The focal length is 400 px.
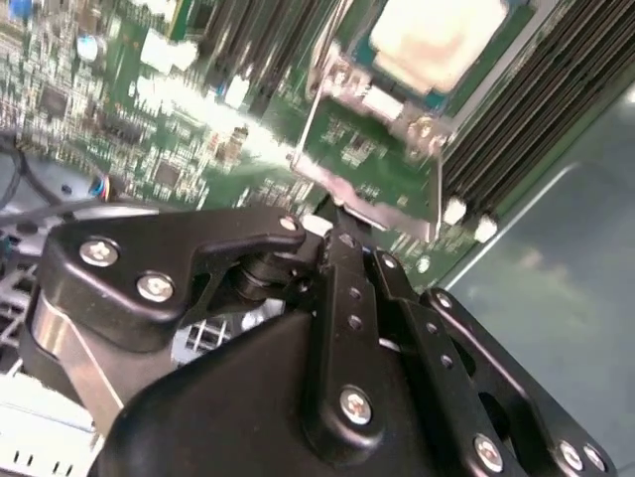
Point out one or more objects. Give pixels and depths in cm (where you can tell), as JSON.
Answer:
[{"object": "board", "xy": [357, 149], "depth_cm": 19.0}, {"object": "cpu cover", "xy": [362, 197]}]

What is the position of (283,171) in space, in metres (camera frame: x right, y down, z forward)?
(-0.016, -0.033, 0.198)

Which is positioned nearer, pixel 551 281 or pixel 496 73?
pixel 496 73

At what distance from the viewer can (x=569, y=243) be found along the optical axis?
20.4cm

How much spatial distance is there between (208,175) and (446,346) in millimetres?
148

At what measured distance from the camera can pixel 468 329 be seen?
10.9 cm

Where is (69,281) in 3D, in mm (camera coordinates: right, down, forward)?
(-40, 7, 64)

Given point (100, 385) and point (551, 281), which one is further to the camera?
point (551, 281)

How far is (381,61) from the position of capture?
163 mm

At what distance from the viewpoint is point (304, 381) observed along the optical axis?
2.75 inches

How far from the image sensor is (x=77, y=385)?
0.219 feet

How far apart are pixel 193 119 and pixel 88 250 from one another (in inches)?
5.13

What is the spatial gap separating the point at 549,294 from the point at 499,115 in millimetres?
116

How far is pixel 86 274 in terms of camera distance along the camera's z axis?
0.064m

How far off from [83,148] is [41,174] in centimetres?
4.0

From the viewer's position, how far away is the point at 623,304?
0.769 ft

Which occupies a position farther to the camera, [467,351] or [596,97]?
[596,97]

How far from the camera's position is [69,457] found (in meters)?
0.193
